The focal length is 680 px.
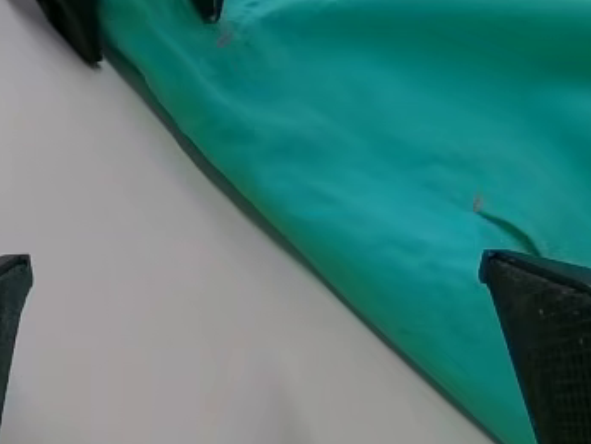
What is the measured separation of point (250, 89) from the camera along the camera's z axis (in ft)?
0.76

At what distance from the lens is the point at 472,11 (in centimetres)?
27.0

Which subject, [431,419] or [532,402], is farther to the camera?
[431,419]

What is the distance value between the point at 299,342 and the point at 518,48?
0.15 metres

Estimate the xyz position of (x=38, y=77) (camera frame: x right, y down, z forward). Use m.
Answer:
(-0.082, -0.047, 0.206)

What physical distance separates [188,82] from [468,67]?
0.12m

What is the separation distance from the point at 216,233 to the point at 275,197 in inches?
0.88

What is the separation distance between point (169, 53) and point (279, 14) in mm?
49

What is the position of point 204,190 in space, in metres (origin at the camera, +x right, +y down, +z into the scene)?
(-0.030, -0.010, 0.215)

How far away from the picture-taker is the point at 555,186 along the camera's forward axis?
26.5 centimetres

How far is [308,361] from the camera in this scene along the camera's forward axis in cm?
19.8

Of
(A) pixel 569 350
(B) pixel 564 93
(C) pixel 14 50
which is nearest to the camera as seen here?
(A) pixel 569 350

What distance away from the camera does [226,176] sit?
0.22m

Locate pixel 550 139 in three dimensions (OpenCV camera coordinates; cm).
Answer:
(9.7, -3.2, 27.5)

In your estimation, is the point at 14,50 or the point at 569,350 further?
the point at 14,50

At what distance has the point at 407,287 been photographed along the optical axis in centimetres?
20.9

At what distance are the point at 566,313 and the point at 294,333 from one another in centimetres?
12.4

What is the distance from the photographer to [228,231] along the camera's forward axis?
210 millimetres

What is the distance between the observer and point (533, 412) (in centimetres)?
9.7

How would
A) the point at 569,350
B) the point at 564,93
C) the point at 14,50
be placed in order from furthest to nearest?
the point at 564,93 > the point at 14,50 > the point at 569,350

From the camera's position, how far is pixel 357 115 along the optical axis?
24.4 centimetres

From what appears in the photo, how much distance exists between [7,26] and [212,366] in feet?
0.43

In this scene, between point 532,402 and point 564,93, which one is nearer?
point 532,402
